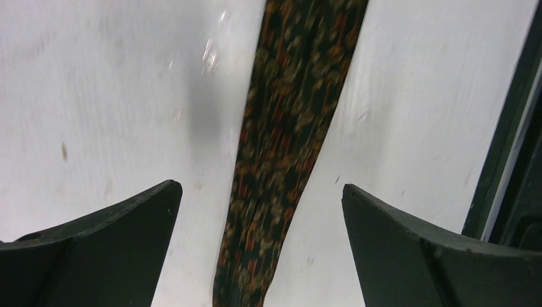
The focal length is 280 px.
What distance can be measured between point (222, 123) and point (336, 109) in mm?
88

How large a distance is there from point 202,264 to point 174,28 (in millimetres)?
203

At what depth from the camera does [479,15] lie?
0.189 meters

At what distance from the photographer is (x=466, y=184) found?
0.772 feet

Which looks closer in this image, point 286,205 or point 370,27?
point 370,27

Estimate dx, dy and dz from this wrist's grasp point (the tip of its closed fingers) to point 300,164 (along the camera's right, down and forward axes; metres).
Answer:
(0.030, -0.011, 0.075)

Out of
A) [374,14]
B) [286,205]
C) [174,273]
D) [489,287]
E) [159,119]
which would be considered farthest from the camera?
[174,273]

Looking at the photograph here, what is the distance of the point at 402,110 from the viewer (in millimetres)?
212

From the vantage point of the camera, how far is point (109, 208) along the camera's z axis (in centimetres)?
10.2

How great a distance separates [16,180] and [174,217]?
183 mm

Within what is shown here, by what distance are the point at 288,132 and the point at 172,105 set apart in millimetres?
90

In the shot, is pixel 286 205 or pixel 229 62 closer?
pixel 229 62

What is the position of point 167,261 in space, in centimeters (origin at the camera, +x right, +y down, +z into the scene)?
(-9.7, 9.9, 26.0)

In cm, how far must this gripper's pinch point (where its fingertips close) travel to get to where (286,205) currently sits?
9.3

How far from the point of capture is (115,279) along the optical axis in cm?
8.9

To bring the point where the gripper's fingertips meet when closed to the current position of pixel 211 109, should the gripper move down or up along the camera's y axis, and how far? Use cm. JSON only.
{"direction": "up", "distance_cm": 5.3}

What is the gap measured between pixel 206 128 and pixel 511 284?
196mm

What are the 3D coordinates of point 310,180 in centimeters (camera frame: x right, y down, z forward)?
(3.4, 1.9, 23.2)

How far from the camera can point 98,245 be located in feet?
0.264

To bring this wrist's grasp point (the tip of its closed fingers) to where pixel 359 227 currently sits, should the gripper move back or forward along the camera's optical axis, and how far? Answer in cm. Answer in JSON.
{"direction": "back", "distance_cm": 3.0}

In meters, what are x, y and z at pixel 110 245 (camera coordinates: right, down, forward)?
(-0.050, 0.028, 0.087)

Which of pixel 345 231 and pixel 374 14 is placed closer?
pixel 374 14

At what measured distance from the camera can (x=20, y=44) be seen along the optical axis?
193 millimetres

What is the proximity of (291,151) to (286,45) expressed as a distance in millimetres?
79

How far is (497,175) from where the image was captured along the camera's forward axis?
9.27 inches

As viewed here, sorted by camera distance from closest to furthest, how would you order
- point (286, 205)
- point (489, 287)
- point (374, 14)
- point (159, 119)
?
point (489, 287), point (374, 14), point (159, 119), point (286, 205)

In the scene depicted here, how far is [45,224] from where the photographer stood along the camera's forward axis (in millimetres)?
244
